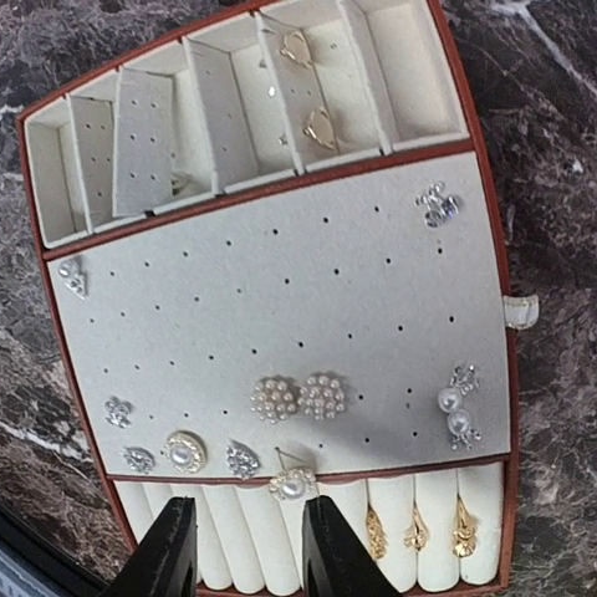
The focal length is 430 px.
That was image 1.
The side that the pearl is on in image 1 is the right.
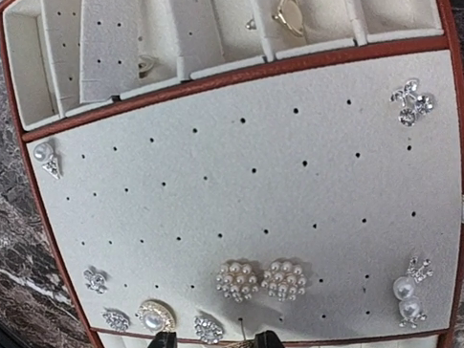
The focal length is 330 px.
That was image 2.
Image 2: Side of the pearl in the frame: right.
